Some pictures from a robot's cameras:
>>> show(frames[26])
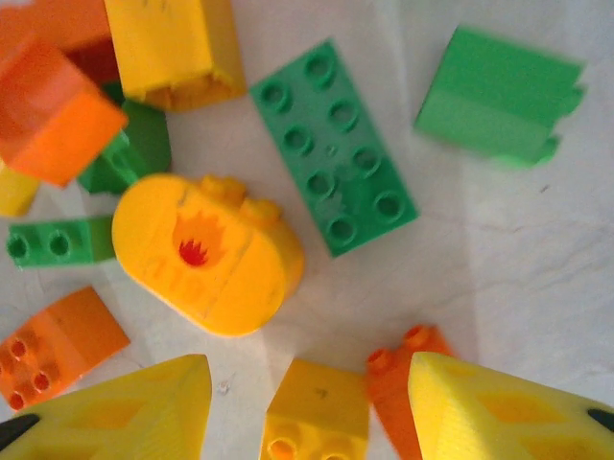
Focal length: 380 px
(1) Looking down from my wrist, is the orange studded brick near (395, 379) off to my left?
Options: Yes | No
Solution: No
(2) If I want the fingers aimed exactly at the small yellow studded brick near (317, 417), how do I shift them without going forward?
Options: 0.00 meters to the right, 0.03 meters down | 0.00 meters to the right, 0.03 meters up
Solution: 0.00 meters to the right, 0.03 meters down
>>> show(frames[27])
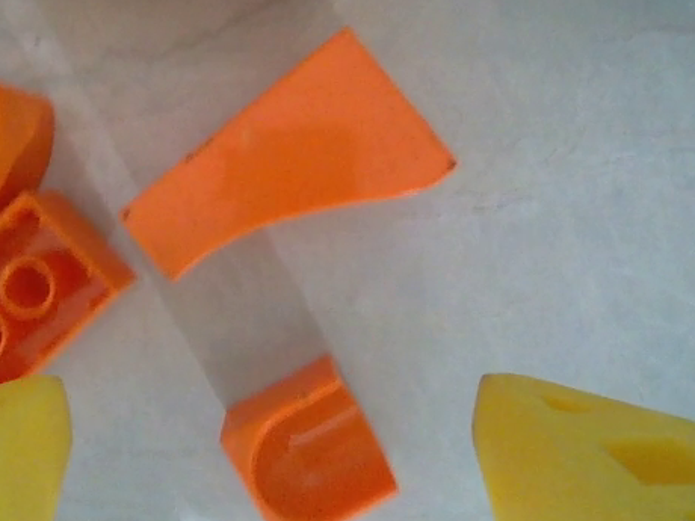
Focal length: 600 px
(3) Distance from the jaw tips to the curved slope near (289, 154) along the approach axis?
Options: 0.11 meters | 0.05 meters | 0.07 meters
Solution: 0.05 meters
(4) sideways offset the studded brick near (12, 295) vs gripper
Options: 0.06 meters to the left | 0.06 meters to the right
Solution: 0.06 meters to the left
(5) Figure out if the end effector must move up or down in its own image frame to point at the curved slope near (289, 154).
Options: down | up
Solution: up
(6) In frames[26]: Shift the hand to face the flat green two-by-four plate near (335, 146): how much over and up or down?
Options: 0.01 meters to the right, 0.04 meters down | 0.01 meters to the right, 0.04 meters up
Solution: 0.01 meters to the right, 0.04 meters up
